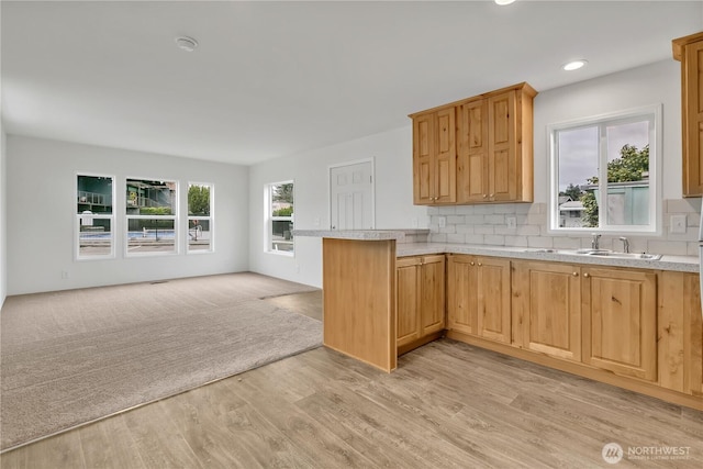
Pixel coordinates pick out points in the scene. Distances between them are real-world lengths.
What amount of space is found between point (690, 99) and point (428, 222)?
2.53 meters

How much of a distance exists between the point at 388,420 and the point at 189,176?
6645 millimetres

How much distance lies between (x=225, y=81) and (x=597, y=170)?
3.65 metres

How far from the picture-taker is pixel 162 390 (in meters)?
2.37

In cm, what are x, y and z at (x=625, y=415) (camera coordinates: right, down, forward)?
(171, 113, 208)

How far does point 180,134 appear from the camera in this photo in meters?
5.16

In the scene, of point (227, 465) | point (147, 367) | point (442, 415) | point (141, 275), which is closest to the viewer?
point (227, 465)

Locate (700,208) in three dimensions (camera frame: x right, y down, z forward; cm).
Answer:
(260, -20, 249)

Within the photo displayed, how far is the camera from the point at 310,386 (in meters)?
2.45

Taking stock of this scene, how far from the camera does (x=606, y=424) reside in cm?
199

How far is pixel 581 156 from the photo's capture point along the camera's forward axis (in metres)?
3.21

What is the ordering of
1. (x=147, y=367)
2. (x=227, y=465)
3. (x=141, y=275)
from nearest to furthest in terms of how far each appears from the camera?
(x=227, y=465), (x=147, y=367), (x=141, y=275)

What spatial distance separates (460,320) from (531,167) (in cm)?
169

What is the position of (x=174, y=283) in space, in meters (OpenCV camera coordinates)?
(-3.41, 0.95, 6.41)

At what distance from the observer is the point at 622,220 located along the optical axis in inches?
117

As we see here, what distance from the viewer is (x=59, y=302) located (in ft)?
16.0

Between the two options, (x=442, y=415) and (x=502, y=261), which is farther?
(x=502, y=261)

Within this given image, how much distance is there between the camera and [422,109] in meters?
3.95

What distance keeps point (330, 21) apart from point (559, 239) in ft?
9.17

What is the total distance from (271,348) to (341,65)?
265 centimetres

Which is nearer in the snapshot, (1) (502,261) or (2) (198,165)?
(1) (502,261)

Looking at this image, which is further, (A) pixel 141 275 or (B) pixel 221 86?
(A) pixel 141 275

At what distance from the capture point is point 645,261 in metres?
2.26
